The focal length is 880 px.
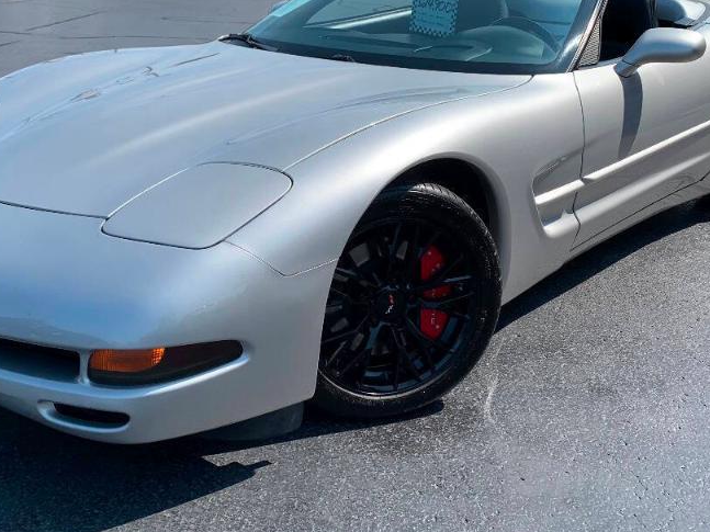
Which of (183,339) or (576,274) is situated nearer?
(183,339)

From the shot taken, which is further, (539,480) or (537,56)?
(537,56)

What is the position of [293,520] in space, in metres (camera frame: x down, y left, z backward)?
(0.60, 0.15, -2.12)

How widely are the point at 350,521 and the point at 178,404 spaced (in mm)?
511

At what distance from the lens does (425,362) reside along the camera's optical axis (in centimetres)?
254

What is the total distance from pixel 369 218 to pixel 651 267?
6.30ft

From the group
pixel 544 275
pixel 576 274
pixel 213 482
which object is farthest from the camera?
pixel 576 274

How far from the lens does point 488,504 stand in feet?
7.21

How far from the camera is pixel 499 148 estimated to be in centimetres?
257

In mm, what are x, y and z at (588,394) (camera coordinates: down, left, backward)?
(387, -709, -2729)

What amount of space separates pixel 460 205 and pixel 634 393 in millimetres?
848

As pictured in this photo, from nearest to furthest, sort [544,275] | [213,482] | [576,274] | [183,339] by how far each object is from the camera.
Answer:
1. [183,339]
2. [213,482]
3. [544,275]
4. [576,274]

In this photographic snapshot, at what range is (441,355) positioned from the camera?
2579 millimetres

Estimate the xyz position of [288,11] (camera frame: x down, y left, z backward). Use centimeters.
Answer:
(-107, 28, -365)

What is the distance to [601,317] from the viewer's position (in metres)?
3.25

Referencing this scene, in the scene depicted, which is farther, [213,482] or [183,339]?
[213,482]

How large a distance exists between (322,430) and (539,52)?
152cm

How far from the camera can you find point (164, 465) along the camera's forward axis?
2.31 metres

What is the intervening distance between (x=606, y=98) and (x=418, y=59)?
656 millimetres

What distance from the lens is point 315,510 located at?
2155 mm

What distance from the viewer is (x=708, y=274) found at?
3.66m

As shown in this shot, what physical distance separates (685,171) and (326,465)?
2.13 m

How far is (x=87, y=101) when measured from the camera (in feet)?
9.04
